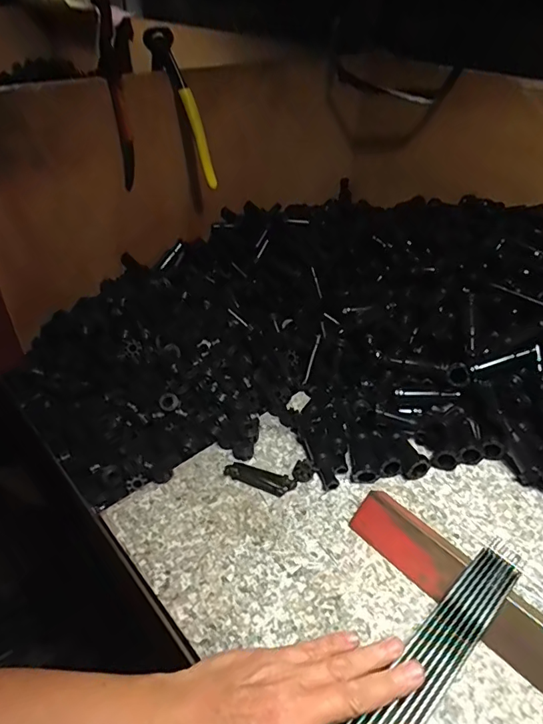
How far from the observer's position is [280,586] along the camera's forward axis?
1.214ft

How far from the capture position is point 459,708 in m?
0.312

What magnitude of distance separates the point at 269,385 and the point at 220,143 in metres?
0.323

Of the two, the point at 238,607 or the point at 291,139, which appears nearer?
the point at 238,607

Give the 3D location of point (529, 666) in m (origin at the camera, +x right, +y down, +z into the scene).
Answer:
(0.173, 0.204, 0.327)

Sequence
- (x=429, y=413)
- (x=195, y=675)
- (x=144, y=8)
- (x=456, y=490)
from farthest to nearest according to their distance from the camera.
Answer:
(x=144, y=8)
(x=429, y=413)
(x=456, y=490)
(x=195, y=675)

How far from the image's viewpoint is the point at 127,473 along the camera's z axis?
0.453 meters

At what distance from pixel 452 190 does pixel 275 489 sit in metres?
0.540

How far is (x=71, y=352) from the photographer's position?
547 millimetres

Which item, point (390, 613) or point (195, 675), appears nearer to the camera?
point (195, 675)

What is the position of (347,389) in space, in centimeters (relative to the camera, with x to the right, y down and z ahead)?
(8.1, 3.0, 52.1)

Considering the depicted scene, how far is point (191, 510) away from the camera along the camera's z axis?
420mm

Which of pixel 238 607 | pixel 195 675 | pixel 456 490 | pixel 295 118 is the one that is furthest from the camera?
pixel 295 118

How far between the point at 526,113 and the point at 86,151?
1.713 feet

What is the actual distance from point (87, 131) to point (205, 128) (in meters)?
0.145

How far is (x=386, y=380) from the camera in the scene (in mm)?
514

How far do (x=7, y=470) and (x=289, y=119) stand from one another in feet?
3.438

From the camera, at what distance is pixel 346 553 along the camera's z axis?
15.47 inches

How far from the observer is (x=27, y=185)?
0.494 metres

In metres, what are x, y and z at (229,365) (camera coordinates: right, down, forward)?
(-0.044, 0.003, 0.520)

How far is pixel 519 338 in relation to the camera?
0.485 m

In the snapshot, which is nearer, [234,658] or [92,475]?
[234,658]

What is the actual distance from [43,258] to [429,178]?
1.833ft
